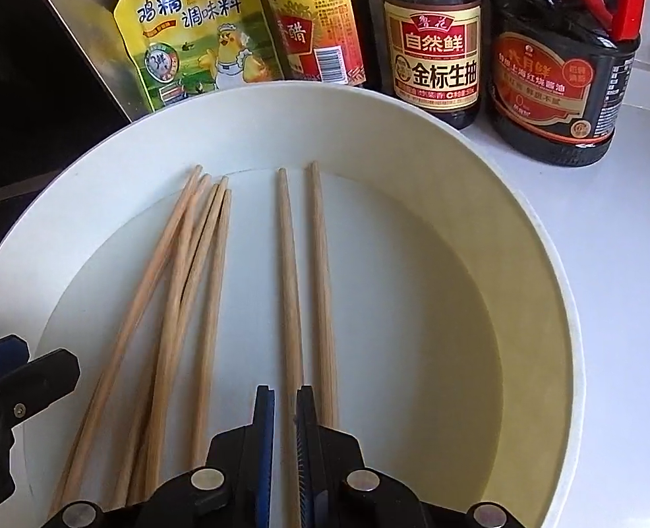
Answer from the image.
Question: how much deeper in the frame is the spot at (238,37) than the point @ (531,267)
I need it in inches. Use a full sentence.
Answer: With the point @ (531,267) set to zero depth, the spot at (238,37) sits at 5.7 inches.

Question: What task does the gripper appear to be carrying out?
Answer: It appears to be picking up or sorting wooden chopsticks in a white container.

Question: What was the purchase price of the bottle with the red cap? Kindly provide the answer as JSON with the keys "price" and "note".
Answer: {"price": null, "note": "The purchase price cannot be determined from the photograph."}

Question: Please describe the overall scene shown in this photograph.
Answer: A large, round white container holding several wooden chopsticks stands on a pale surface, with black gripper jaws reaching in from the bottom of the view. Behind the container are two dark bottles with red labels and some colourful packages bearing Chinese text.

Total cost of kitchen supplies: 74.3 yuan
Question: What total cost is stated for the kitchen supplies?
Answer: The stated total cost of the kitchen supplies is 74.3 yuan.

Question: What's the depth of the spot at (58,337) in this frame (inches)? Use a full sentence.
Answer: The range from the camera to the spot at (58,337) is 8.2 inches.

